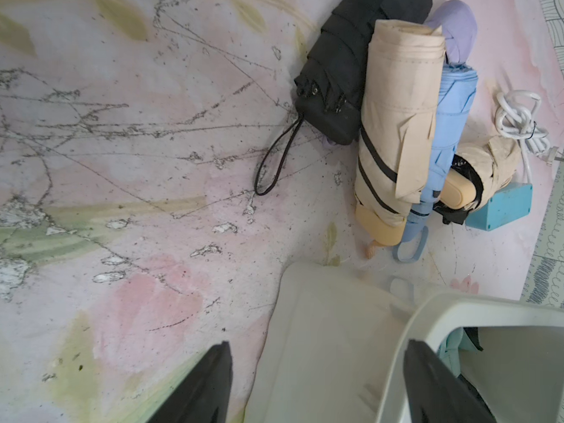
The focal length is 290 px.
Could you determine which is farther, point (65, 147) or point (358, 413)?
point (65, 147)

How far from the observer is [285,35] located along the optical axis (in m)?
0.22

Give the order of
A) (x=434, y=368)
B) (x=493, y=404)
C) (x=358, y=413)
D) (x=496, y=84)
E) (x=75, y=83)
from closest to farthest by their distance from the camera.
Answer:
1. (x=434, y=368)
2. (x=358, y=413)
3. (x=75, y=83)
4. (x=493, y=404)
5. (x=496, y=84)

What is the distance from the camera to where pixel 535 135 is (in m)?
0.40

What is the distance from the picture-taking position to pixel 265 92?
0.713 ft

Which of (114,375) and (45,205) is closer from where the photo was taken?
(45,205)

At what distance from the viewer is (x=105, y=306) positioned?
19.2cm

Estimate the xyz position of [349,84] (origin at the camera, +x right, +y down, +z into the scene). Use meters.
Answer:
(0.051, -0.089, 0.206)

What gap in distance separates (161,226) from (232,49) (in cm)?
12.2

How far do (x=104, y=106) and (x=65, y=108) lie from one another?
0.02 m

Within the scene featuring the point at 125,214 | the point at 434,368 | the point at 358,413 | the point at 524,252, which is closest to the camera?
the point at 434,368

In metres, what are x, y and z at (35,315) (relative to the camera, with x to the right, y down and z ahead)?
(-0.132, 0.052, 0.177)

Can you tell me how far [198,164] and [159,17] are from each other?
0.278 ft

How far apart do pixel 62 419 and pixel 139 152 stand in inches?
6.05

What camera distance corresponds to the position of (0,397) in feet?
0.58

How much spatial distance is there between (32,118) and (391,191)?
217 mm

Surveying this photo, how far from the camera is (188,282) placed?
213mm

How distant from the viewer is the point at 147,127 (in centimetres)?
18.6

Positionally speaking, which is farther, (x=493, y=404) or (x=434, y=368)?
(x=493, y=404)

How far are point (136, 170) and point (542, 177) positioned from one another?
2.339 ft

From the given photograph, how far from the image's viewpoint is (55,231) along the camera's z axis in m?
0.17

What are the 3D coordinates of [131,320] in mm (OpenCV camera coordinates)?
(-94, 64, 200)

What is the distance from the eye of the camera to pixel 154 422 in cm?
7.1
